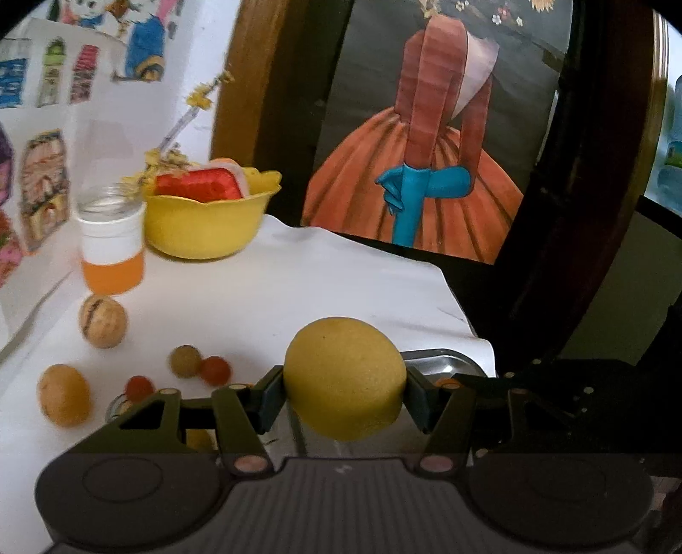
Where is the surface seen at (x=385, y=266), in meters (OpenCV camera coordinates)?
(0.067, -0.045, 0.498)

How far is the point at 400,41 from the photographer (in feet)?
1.780

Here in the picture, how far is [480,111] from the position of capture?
0.645 metres

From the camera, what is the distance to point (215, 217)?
0.324 metres

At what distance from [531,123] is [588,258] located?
0.398m

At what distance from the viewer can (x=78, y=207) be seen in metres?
0.228

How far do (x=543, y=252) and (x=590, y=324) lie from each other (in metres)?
0.295

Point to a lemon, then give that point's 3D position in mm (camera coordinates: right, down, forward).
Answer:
(344, 384), at (0, 35, 120)

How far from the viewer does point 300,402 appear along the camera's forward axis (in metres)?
0.126

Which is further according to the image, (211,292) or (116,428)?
(211,292)

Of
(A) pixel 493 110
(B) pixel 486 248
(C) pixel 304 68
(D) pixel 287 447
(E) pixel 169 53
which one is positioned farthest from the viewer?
(B) pixel 486 248

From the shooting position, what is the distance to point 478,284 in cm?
94.3

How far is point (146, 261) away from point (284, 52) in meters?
0.447

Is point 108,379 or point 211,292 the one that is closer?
point 108,379

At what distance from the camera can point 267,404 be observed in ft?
0.351

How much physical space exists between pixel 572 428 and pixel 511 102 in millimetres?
870

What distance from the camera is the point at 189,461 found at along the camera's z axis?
56 mm

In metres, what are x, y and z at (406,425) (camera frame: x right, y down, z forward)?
(0.052, 0.108, 0.244)
